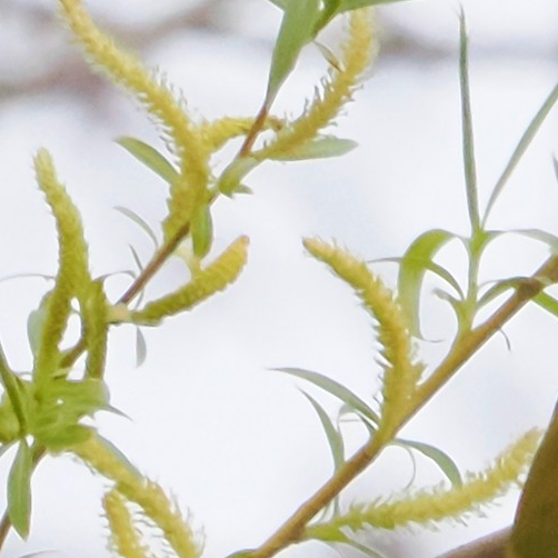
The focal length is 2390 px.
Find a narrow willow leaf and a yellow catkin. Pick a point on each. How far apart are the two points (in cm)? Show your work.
Narrow willow leaf: pixel (467, 129), depth ≈ 44.1 cm
Yellow catkin: pixel (156, 108), depth ≈ 42.5 cm
Offset in the image plane ≈ 5.5 cm
Depth offset = 44.1 − 42.5 = 1.6 cm
Distance = √(offset in the image plane² + depth offset²) = √(5.5² + 1.6²) = 5.7 cm
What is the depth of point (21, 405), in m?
0.409
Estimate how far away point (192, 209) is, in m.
0.426
